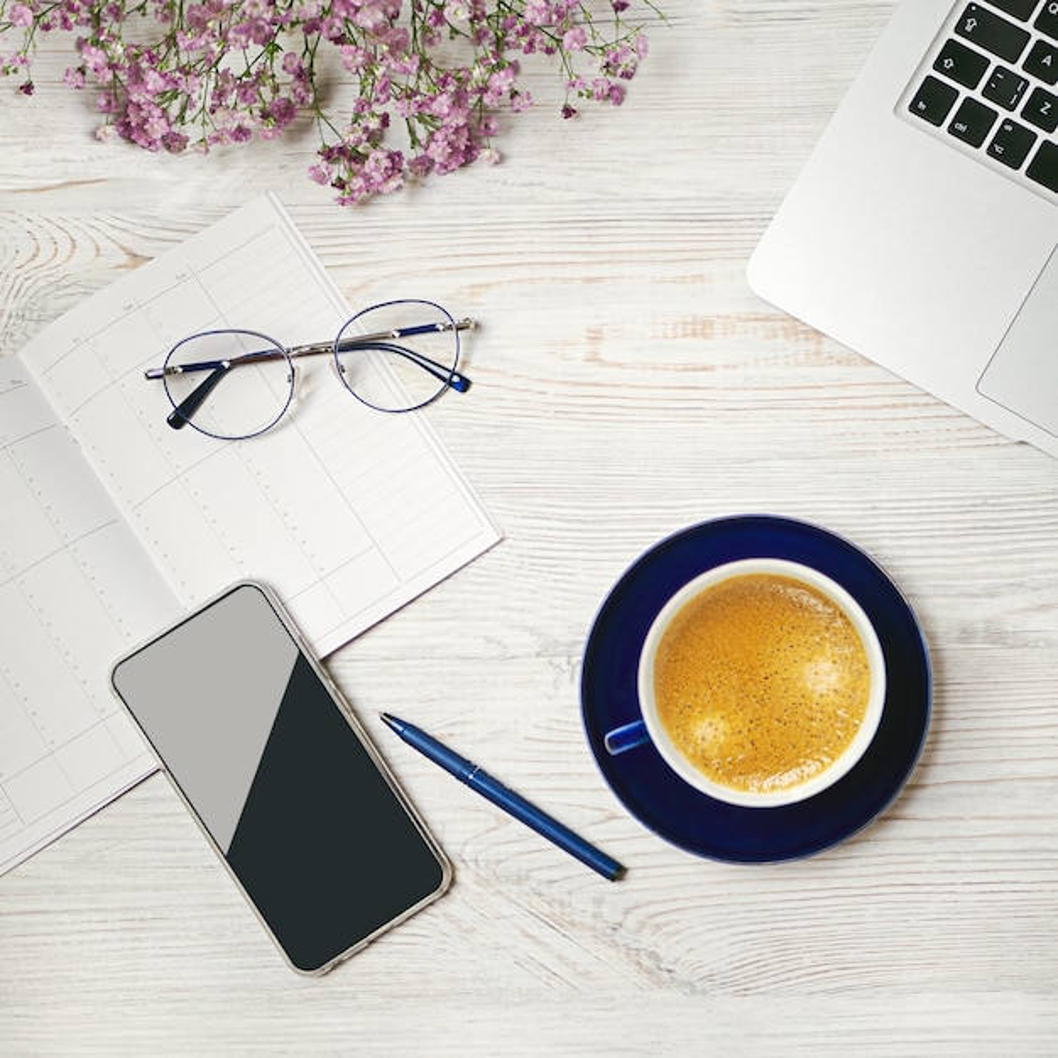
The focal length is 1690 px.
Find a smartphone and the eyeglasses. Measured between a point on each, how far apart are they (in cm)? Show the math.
Smartphone: pixel (279, 778), depth ≈ 70.1 cm
Eyeglasses: pixel (350, 354), depth ≈ 70.7 cm
Offset in the image plane ≈ 17.9 cm
Depth offset = 70.7 − 70.1 = 0.6 cm
Distance = √(offset in the image plane² + depth offset²) = √(17.9² + 0.6²) = 17.9 cm
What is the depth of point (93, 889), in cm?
70.9
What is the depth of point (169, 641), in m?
0.704
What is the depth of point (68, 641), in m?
0.707
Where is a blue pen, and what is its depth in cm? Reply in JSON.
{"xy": [506, 798], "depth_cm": 68.7}
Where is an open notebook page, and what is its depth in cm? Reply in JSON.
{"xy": [279, 484], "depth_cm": 70.6}
